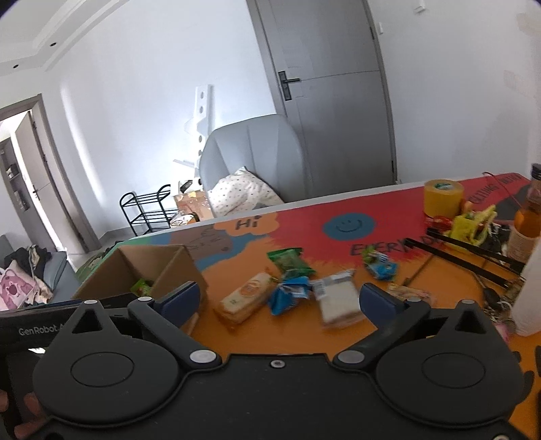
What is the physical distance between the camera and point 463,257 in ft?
0.97

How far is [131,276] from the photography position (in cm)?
38.3

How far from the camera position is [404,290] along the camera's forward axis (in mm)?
267

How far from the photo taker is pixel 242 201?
1043 mm

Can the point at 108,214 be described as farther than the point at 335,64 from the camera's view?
Yes

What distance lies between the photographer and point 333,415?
0.04 metres

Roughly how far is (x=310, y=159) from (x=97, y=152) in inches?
85.41

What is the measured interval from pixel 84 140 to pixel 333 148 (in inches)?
100.26

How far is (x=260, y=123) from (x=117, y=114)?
1.75 m

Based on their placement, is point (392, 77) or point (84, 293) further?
point (392, 77)

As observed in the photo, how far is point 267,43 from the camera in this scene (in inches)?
59.64

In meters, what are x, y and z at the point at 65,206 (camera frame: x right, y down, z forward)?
(-2.532, -0.199, 2.211)

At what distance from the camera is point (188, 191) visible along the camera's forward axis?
1931mm

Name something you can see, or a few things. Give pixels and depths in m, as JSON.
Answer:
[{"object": "green packet", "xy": [290, 262], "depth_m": 0.355}, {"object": "white packet", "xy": [338, 301], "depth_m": 0.276}, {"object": "blue wrapper", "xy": [287, 296], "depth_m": 0.303}, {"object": "orange-and-cream biscuit pack", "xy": [245, 297], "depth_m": 0.321}, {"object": "yellow tape roll", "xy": [443, 198], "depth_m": 0.364}]

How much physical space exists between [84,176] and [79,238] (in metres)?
0.77

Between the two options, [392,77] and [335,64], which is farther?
[335,64]

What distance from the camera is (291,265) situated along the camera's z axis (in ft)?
1.16

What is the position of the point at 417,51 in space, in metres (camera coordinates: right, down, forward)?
(0.708, -0.871, 0.908)
